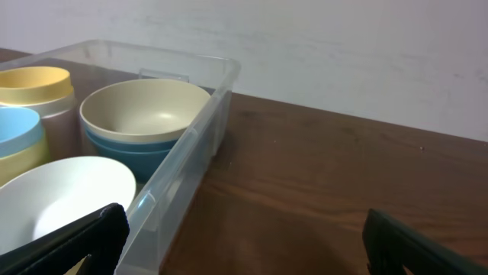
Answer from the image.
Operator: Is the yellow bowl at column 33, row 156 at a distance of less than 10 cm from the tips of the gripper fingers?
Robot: No.
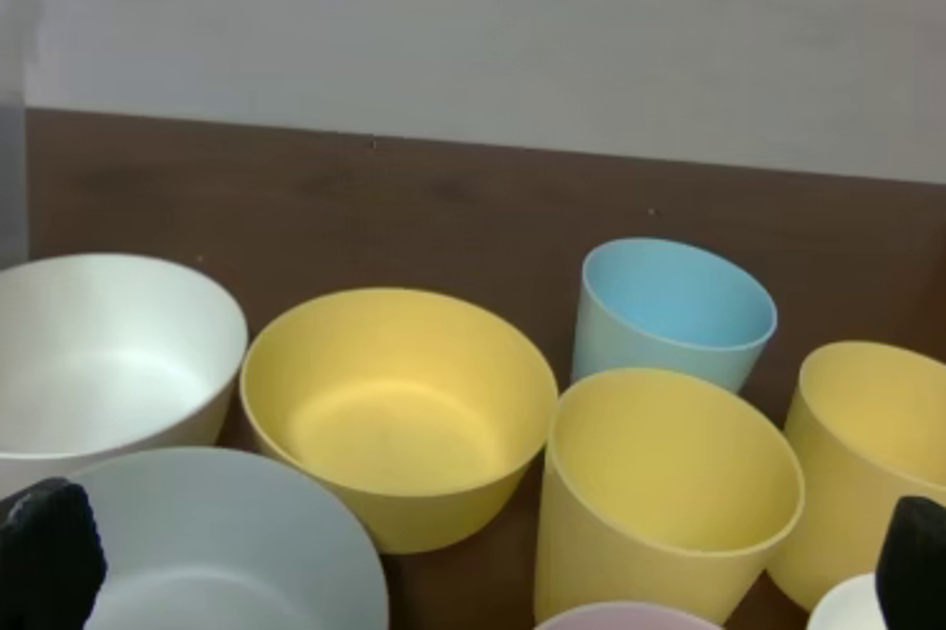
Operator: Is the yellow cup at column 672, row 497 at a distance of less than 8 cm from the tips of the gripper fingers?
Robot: No.
